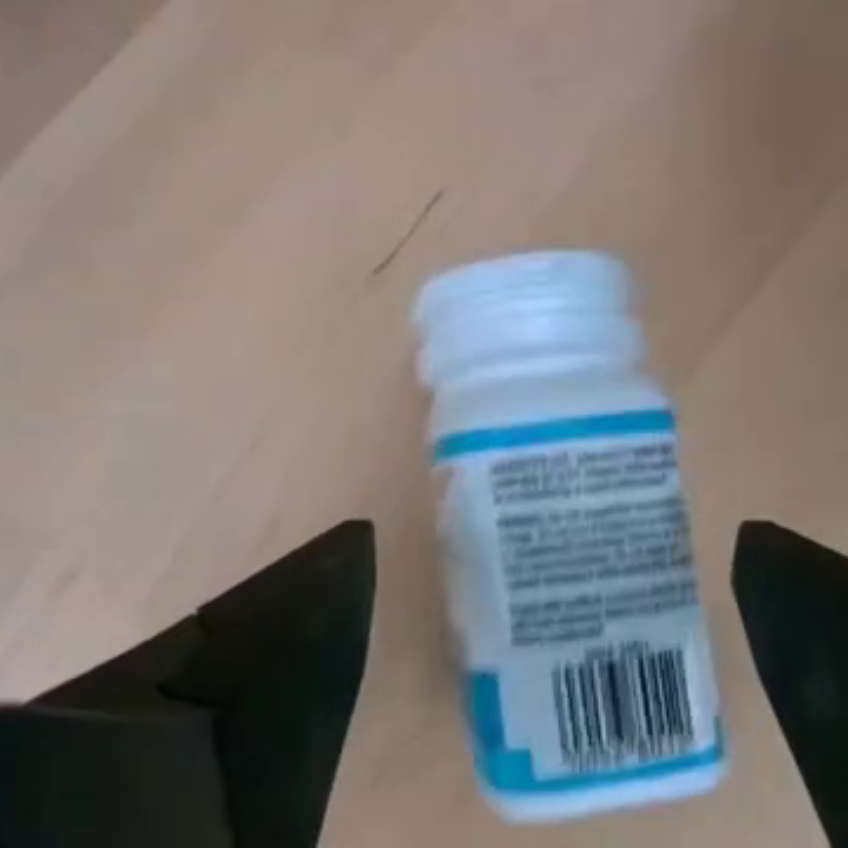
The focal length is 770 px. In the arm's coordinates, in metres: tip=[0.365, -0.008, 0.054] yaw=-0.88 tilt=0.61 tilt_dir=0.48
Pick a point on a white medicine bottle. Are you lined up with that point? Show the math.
White medicine bottle: pixel (568, 566)
Spot straight below the gripper: (550, 564)
Error right in the image ≈ 0.003 m
Error up in the image ≈ 0.000 m
Image right, in the arm's axes = (cos(yaw), sin(yaw)) = (cos(-0.88), sin(-0.88)) = (0.637, -0.771)
Image up, in the arm's axes = (-sin(yaw), cos(yaw)) = (0.771, 0.637)
Move = error right * image right + error up * image up = 0.003 * (0.637, -0.771) + 0.000 * (0.771, 0.637) = (0.002, -0.002) m
Target = tip + move = (0.365, -0.008) + (0.002, -0.002) = (0.367, -0.010) m
Length of the move = sqrt(0.002^2 + (-0.002)^2) = 0.003 m
Lined up (within 0.02 m)? 0.003 < 0.02, so yes
